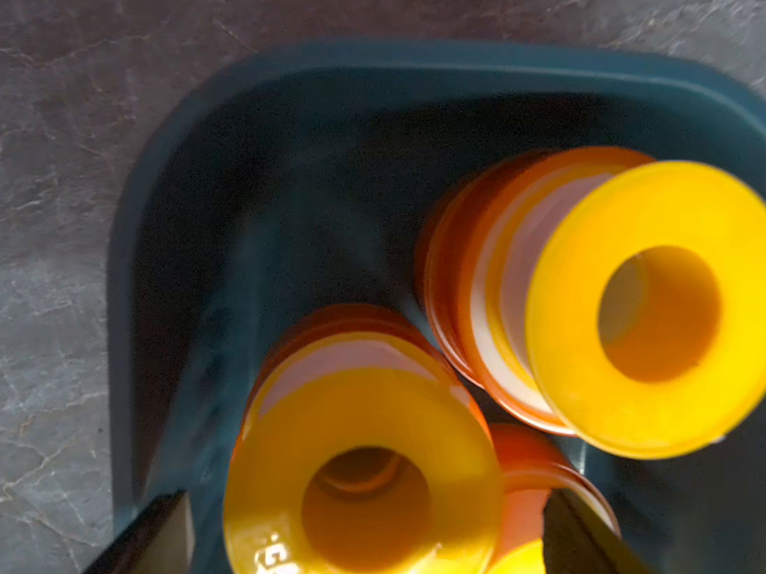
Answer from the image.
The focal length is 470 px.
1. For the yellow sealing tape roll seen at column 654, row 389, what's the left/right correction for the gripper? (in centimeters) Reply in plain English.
The left/right gap between the gripper fingers and the yellow sealing tape roll seen at column 654, row 389 measures 6.1 centimeters to the right.
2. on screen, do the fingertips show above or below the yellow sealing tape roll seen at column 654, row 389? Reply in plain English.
The fingertips appear below the yellow sealing tape roll seen at column 654, row 389 in the camera image.
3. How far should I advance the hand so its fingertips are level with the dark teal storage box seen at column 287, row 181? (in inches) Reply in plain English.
Depth-wise, along the approach, the dark teal storage box seen at column 287, row 181 lies in front of the fingers by 3.5 inches.
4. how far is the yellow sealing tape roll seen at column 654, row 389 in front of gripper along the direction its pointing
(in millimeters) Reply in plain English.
Ignoring sideways offset, the yellow sealing tape roll seen at column 654, row 389 is ahead of the fingertips along the gripper's pointing direction by 13 millimeters.
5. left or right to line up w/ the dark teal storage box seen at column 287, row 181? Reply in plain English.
Measured against the claw, the dark teal storage box seen at column 287, row 181 lies left.
